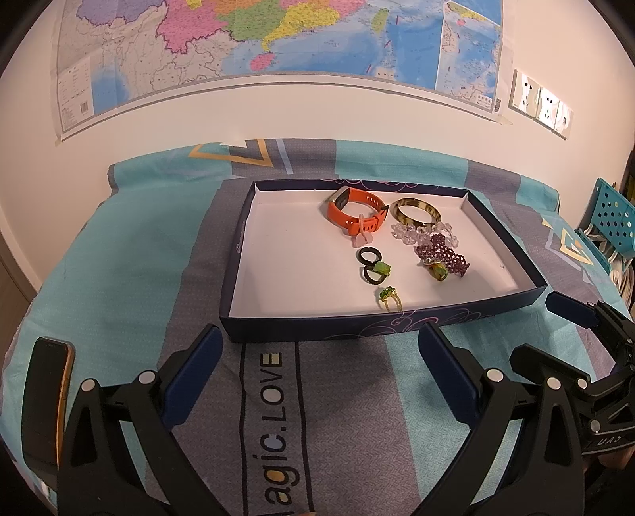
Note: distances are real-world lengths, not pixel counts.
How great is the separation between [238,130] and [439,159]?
0.346m

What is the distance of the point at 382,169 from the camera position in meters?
0.375

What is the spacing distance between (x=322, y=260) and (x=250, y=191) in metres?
0.113

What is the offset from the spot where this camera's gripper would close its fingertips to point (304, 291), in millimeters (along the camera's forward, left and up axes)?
(63, 12, 7)

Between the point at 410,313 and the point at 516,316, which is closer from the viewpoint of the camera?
the point at 410,313

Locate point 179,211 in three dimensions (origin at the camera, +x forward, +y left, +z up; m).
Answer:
(0.273, 0.180, 0.058)

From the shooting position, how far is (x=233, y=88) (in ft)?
0.960

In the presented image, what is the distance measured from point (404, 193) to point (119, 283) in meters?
0.344

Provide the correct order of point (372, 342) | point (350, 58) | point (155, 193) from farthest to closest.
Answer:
1. point (155, 193)
2. point (350, 58)
3. point (372, 342)

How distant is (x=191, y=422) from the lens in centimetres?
10.9

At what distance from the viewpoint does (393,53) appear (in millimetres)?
264

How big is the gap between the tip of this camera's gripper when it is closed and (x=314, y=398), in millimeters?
54

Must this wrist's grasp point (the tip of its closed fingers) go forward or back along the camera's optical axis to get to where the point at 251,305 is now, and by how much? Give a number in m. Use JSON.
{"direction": "forward", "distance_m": 0.049}

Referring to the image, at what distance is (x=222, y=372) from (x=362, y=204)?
240mm

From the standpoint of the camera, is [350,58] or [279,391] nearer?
[279,391]

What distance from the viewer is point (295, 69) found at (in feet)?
0.928

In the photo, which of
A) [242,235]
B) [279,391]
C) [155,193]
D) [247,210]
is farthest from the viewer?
[155,193]

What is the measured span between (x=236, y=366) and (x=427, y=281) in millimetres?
174

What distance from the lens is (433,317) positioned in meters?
0.158

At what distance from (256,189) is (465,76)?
1.305ft

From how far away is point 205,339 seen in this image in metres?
0.088

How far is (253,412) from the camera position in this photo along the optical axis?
0.122m

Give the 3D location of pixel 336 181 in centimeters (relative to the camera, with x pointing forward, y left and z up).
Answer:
(28.0, -2.0, 8.9)

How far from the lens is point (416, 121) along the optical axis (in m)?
0.342

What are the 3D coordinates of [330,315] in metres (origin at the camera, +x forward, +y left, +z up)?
(0.178, -0.008, -0.044)

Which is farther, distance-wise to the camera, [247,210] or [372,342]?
[247,210]

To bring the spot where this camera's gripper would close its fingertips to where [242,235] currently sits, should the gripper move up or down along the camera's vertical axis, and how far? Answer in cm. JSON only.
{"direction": "up", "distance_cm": 5.3}
